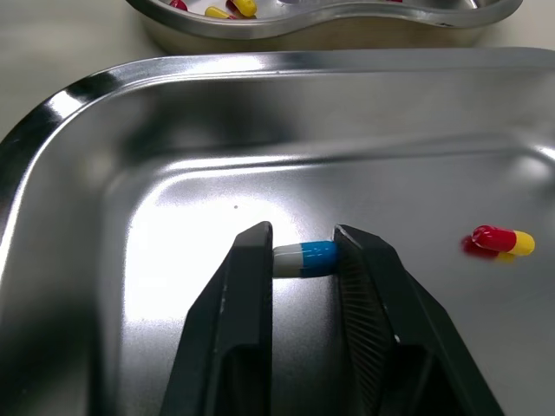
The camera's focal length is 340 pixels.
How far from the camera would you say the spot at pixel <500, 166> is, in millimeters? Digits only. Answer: 131
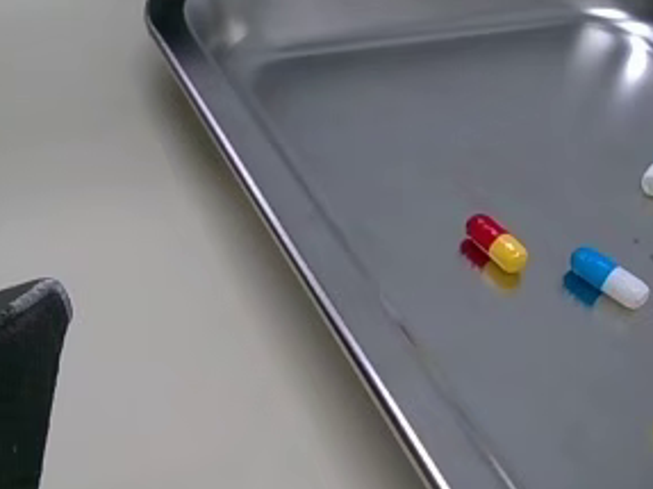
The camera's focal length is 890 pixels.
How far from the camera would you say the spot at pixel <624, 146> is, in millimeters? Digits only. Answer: 272
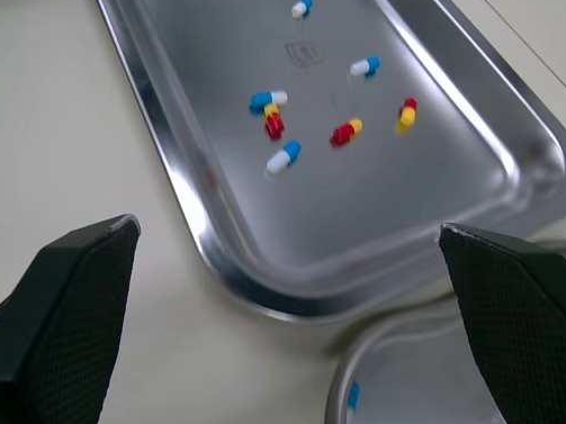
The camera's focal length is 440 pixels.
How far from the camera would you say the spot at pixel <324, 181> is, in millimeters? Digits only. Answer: 230
